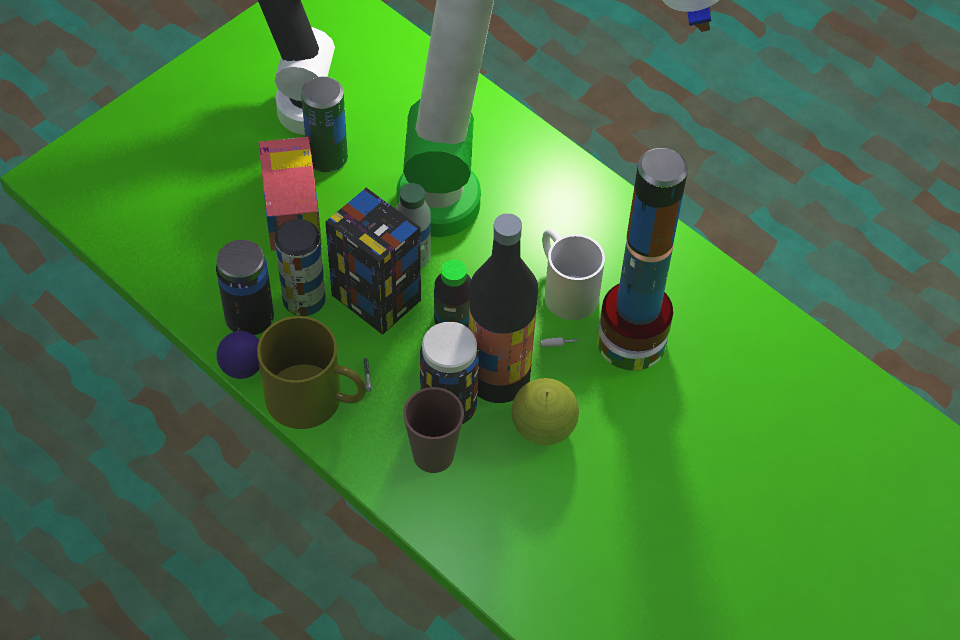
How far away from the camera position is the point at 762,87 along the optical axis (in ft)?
10.771

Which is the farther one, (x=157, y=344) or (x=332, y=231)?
(x=157, y=344)

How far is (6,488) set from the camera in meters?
2.756

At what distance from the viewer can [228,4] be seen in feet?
11.070

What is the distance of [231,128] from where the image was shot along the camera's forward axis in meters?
2.239

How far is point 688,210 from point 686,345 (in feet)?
3.545

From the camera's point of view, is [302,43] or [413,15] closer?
[302,43]

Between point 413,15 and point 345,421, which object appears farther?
point 413,15

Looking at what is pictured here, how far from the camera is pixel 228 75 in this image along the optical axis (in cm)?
229.1

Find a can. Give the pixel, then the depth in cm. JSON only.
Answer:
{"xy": [325, 123], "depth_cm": 211.5}

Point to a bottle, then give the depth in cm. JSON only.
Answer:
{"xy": [452, 294], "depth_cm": 200.0}

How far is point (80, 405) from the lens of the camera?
284.7cm

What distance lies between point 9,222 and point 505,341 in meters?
1.469

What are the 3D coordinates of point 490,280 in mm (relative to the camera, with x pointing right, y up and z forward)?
(11, 43, 1839)

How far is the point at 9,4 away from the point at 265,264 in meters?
1.638

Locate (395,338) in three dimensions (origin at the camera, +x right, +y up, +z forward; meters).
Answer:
(-0.103, -0.023, 2.058)

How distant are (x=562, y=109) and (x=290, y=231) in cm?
135.1

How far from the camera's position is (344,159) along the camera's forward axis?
2194 millimetres

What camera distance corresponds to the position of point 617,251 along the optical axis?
214.0 centimetres
